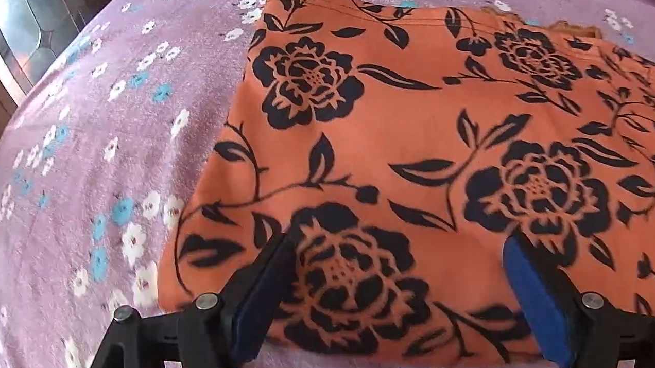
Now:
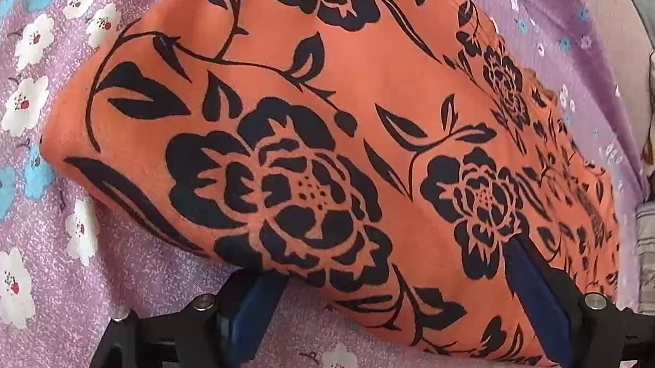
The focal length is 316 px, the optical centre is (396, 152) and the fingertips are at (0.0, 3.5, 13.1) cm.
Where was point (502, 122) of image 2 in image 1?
[537, 98]
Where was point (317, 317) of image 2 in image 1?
[408, 363]
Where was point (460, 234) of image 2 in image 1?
[519, 238]
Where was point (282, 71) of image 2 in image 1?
[304, 182]
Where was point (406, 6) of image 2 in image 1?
[390, 58]
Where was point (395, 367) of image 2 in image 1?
out of view
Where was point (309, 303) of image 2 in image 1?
[390, 355]
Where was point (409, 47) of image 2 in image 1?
[403, 95]
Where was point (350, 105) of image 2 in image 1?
[367, 178]
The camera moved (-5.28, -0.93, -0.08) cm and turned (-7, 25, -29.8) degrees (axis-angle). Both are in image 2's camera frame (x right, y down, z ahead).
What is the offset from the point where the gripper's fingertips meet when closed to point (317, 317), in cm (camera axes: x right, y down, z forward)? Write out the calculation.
Match in image 1: (408, 363)
Lens distortion: significant, but it mostly cancels in the depth
With the camera's turn undone = (408, 363) rotated by (7, -25, 29.8) degrees = (163, 280)
Shift in x = 163 − 317 = -154 px
Pixels from centre = 163 − 396 = -233 px
Depth = (focal length × move right − pixels from centre × move ahead) ÷ shift = (316 × (-5.28) − (-233) × (-0.08)) ÷ (-154) = (-1668.48 − 18.64) ÷ (-154) = -1687.12 ÷ (-154) = 11.0 cm
Right of the camera ≈ -3.1 cm
Down from the camera ≈ 6.5 cm
From the fingertips = (right, down, depth) − fingertips = (-3.1, 6.5, 11.0) − (0.0, 3.5, 13.1) = (-3.1, 3.0, -2.1) cm
Between the fingers? no
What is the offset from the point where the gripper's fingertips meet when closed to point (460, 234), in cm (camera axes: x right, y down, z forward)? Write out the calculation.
Match in image 1: (519, 238)
Lens distortion: small
With the camera's turn undone = (519, 238) rotated by (7, -25, 29.8) degrees = (335, 208)
Shift in x = 335 − 460 = -125 px
Pixels from centre = 335 − 396 = -61 px
Depth = (focal length × move right − pixels from centre × move ahead) ÷ shift = (316 × (-5.28) − (-61) × (-0.08)) ÷ (-125) = (-1668.48 − 4.88) ÷ (-125) = -1673.36 ÷ (-125) = 13.4 cm
Right of the camera = (x − centre x) × depth ÷ focal length = (460 − 396) × 13.4 ÷ 316 = 2.7 cm
Down from the camera = (y − centre y) × depth ÷ focal length = (234 − 152) × 13.4 ÷ 316 = 3.5 cm
From the fingertips = (right, down, depth) − fingertips = (2.7, 3.5, 13.4) − (0.0, 3.5, 13.1) = (2.7, 0.0, 0.3) cm
Between the fingers? maybe
